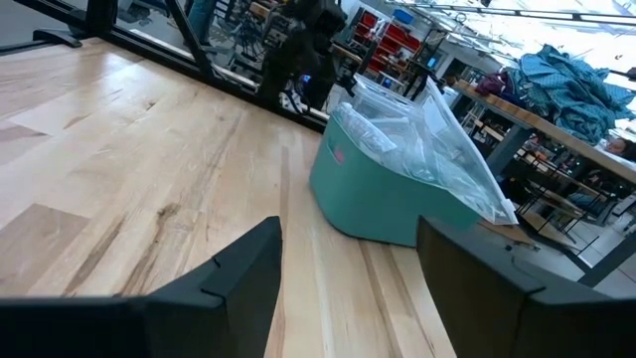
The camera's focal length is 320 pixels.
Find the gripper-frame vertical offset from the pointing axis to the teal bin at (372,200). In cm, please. down: 11.5 cm
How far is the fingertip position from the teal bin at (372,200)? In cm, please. 30.3 cm
